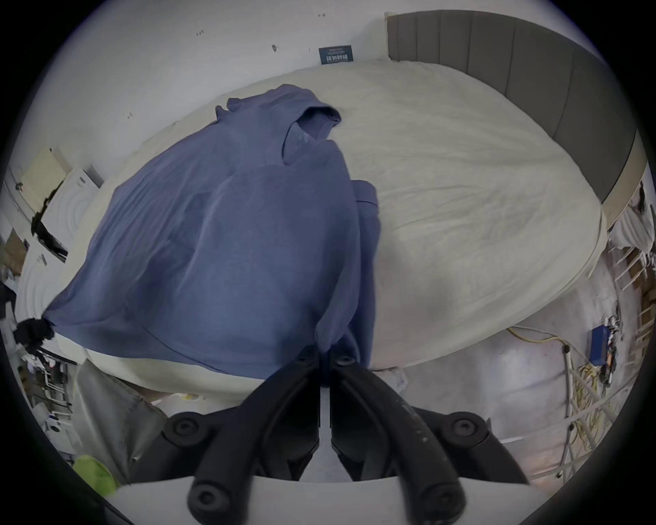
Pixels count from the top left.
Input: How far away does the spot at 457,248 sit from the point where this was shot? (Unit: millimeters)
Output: 118 mm
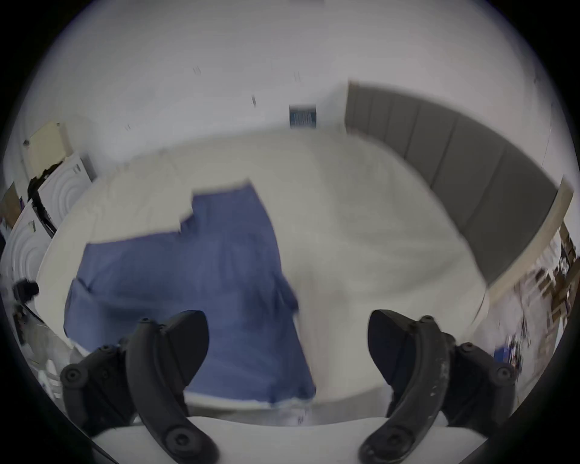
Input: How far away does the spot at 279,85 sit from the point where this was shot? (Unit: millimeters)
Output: 791 mm
